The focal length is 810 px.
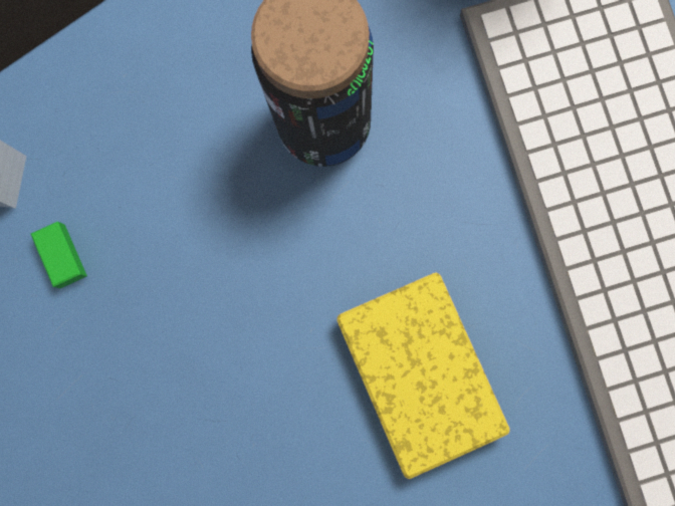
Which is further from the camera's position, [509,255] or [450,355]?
[509,255]

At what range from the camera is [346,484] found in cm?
49.4

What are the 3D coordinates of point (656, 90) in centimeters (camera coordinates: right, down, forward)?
(20.0, -10.2, 50.3)

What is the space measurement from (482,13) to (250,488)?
0.330m

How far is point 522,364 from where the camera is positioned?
50.0 centimetres

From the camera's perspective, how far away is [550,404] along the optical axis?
1.629ft

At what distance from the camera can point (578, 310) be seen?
1.606 feet

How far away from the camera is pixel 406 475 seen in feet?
1.545

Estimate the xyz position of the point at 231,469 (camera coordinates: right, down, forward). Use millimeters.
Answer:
(-64, 132, 497)

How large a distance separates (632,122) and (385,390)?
0.228 m

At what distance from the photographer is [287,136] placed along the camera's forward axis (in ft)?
1.535

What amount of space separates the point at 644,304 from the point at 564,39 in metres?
0.173

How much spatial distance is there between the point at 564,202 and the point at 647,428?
144mm

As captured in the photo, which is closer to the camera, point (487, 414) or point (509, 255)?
point (487, 414)

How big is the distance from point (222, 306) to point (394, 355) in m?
0.113

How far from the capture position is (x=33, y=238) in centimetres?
50.5

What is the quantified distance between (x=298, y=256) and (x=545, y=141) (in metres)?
0.170

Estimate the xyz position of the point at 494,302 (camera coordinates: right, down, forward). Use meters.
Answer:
(0.098, 0.031, 0.506)

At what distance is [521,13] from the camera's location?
512 mm

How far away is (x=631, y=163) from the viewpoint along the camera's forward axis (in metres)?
0.498
